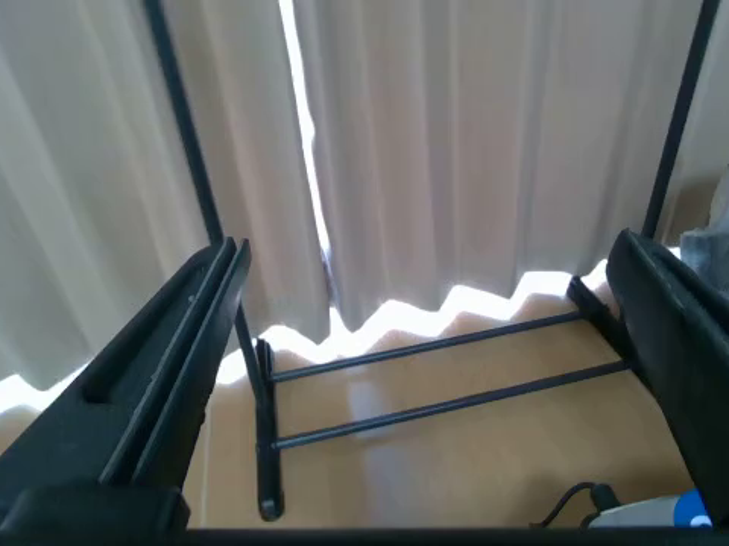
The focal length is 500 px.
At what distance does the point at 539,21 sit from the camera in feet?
2.662

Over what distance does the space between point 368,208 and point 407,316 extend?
0.299m

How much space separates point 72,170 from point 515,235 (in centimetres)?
83.4

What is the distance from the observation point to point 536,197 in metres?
1.035

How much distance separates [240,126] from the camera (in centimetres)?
86.5

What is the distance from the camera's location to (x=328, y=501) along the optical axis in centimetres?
84.5

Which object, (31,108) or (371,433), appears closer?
(31,108)

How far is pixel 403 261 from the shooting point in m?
1.063

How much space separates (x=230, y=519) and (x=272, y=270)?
1.540ft

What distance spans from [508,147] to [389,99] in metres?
0.251

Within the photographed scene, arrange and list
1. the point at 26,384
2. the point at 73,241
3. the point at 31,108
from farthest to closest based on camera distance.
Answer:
1. the point at 26,384
2. the point at 73,241
3. the point at 31,108

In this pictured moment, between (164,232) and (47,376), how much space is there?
1.460ft

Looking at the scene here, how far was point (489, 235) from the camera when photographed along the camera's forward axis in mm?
1059

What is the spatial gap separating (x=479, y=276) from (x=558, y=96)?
1.376 ft

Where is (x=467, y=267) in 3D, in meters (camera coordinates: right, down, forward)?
(0.233, -0.012, 1.118)

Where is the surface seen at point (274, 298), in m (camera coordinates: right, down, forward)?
(-0.195, 0.055, 1.091)

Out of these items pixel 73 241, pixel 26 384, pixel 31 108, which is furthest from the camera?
pixel 26 384

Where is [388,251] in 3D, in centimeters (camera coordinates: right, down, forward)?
(5.1, -4.6, 105.1)

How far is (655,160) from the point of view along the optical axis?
3.336 ft

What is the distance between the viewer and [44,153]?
796 millimetres

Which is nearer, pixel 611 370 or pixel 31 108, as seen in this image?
pixel 31 108

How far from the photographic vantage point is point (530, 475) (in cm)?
82.9
